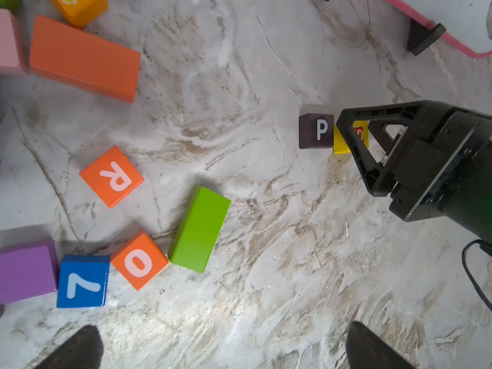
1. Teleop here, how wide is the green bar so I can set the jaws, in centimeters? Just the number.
3.2
